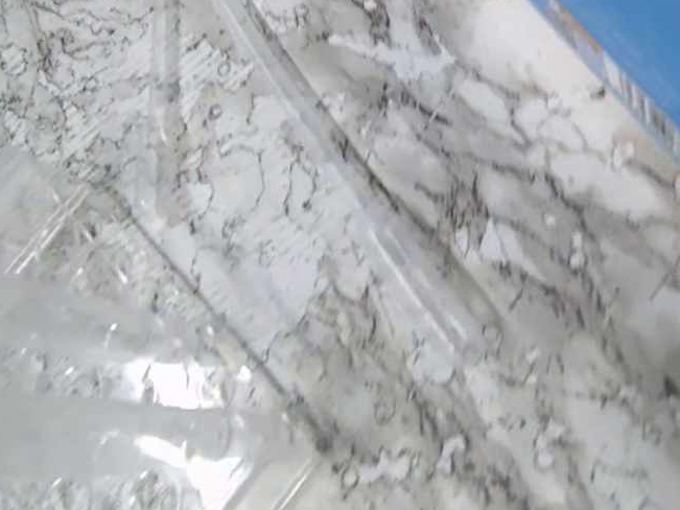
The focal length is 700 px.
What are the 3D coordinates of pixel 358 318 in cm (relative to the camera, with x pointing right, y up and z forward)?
(0.7, -1.7, 22.1)

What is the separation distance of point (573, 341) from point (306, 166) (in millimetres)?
103

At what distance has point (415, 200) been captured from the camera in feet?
0.726

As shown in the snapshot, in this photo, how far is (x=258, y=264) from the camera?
0.784 ft

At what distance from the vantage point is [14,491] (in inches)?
10.13

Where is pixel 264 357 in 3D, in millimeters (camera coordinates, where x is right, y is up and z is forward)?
(-22, -28, 231)

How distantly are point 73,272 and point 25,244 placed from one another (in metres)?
0.025

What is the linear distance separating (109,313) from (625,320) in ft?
0.554

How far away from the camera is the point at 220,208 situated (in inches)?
9.83

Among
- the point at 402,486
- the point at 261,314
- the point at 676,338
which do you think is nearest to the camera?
the point at 676,338

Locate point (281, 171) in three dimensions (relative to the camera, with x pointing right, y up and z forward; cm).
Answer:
(-1.8, 2.8, 24.3)

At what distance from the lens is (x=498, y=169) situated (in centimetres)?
21.2

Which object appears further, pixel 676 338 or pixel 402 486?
pixel 402 486

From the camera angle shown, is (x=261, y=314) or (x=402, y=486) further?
(x=261, y=314)

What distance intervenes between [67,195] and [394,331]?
13.6cm

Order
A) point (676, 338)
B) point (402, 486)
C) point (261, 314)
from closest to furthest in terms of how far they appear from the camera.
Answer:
point (676, 338), point (402, 486), point (261, 314)

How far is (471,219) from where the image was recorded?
0.697 feet

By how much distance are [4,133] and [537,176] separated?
0.210 m

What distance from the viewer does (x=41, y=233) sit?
276mm

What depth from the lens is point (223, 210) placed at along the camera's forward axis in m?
0.249

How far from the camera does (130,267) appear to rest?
0.258 m

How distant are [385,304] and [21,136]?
0.541 feet
